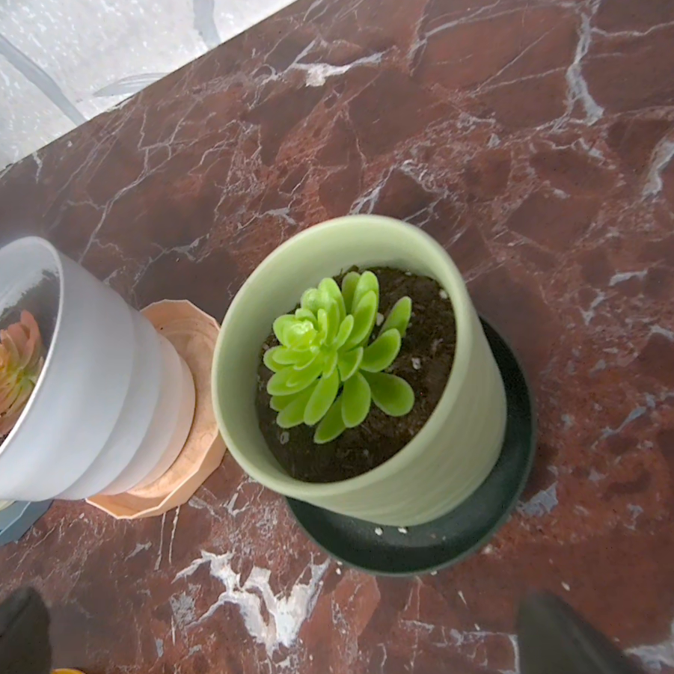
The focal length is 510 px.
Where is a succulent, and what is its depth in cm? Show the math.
Position in the image: (329, 363)
Edge pixels: (335, 281), (340, 433)
Span in pixels = sqrt((340 - 335)^2 + (433 - 281)^2) = 152 px
Real span: about 5.4 cm
Depth = focal length * real span / span in pixels = 510 * 5.4 / 152 = 18.1 cm
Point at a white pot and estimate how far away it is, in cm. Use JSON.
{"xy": [99, 432], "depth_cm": 24.9}
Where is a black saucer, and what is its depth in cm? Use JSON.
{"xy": [374, 547], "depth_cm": 23.7}
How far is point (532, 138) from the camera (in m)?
0.280
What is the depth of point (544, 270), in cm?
25.0
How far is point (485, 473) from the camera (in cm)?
21.0
